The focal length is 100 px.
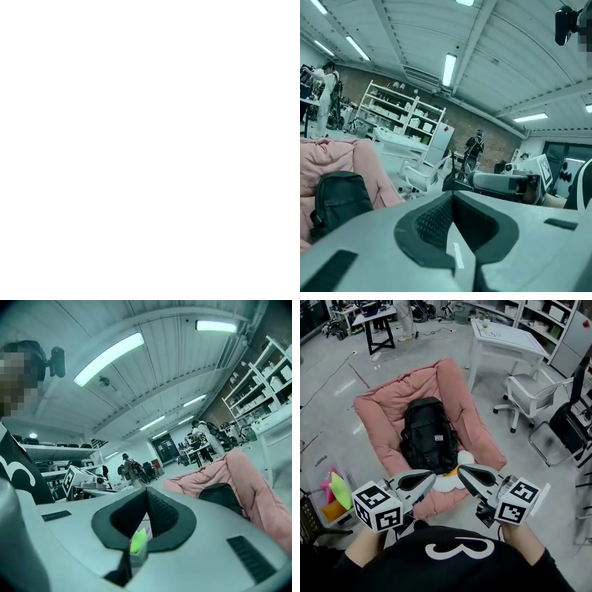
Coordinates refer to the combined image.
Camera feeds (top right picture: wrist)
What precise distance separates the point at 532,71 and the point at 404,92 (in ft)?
12.866

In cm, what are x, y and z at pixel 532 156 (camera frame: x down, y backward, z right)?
(49.8, -367.9, 375.8)

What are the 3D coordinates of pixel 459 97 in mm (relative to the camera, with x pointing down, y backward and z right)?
(-1866, -3729, 506)

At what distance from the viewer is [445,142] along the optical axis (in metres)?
3.544

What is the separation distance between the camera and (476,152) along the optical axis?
2.247 m

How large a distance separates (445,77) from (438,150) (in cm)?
228.4

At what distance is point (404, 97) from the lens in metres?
3.299

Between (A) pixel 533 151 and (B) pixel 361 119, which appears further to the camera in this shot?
(A) pixel 533 151

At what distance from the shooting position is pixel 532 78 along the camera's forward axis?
4.869ft

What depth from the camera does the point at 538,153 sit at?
11.253ft

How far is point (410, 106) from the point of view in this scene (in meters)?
3.409

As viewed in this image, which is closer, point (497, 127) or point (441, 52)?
point (441, 52)

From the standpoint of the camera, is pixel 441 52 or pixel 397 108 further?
pixel 397 108

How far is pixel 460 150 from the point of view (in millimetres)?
4120

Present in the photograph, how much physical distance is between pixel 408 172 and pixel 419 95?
133.40 inches

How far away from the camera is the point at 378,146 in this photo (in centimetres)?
120.9

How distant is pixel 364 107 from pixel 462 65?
363.4cm
